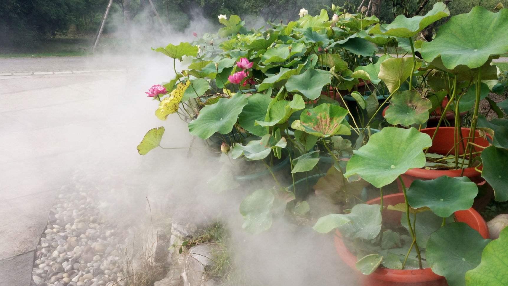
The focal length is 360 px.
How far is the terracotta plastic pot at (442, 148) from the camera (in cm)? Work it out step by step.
Edge pixels: (402, 178), (484, 179)
Physical size ≈ 24.8 cm
Apparent size = sqrt((484 - 402)^2 + (179 - 178)^2) = 82 px
Depth = focal length * physical size / apparent size = 360 * 24.8 / 82 = 108.9 cm
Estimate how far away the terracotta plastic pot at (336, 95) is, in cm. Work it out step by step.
Edge pixels: (321, 94), (371, 84)
Physical size ≈ 24.6 cm
Apparent size = sqrt((371 - 321)^2 + (94 - 84)^2) = 51 px
Depth = focal length * physical size / apparent size = 360 * 24.6 / 51 = 173.6 cm
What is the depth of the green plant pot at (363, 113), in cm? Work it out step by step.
Edge pixels: (343, 97), (387, 97)
Physical size ≈ 20.3 cm
Apparent size = 387 - 343 = 44 px
Depth = focal length * physical size / apparent size = 360 * 20.3 / 44 = 166.1 cm
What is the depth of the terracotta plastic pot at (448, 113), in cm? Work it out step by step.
Edge pixels: (448, 100), (427, 126)
Physical size ≈ 14.3 cm
Apparent size = sqrt((448 - 427)^2 + (126 - 100)^2) = 33 px
Depth = focal length * physical size / apparent size = 360 * 14.3 / 33 = 156.0 cm
